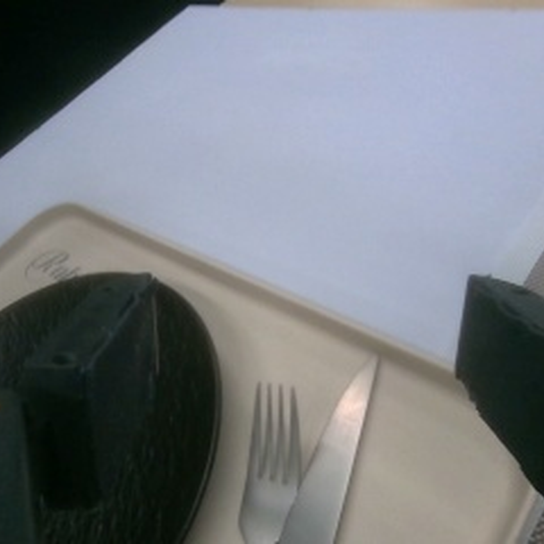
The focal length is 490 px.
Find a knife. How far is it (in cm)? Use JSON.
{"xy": [325, 508], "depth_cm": 19.0}
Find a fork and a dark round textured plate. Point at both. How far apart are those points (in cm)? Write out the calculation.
Fork: at (275, 470), depth ≈ 20.8 cm
Dark round textured plate: at (143, 511), depth ≈ 20.1 cm
Difference in the image plane ≈ 5.6 cm
Depth difference = 20.8 - 20.1 = 0.7 cm
Straight-line distance = √(difference in the image plane² + depth difference²) = √(5.6² + 0.7²) = 5.6 cm
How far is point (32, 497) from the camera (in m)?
0.052
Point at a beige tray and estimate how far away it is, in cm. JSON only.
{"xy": [440, 490], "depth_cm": 18.3}
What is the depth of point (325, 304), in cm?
25.9
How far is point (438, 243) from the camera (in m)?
0.261
